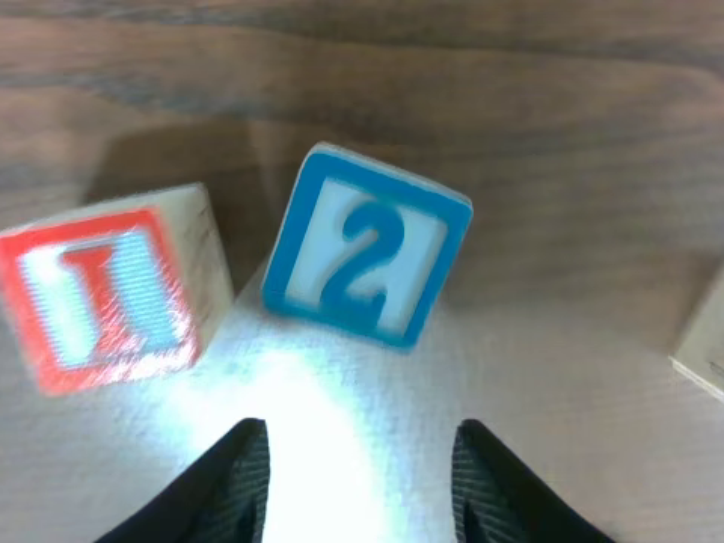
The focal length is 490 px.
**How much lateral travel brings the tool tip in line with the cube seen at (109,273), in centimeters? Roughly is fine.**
Left 4 cm

